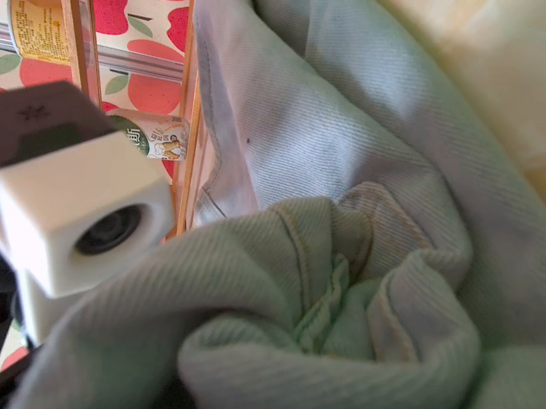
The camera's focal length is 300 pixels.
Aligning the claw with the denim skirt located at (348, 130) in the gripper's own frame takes 10 millimetres to the right and 66 millimetres up.
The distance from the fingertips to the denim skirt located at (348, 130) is 73 millimetres.
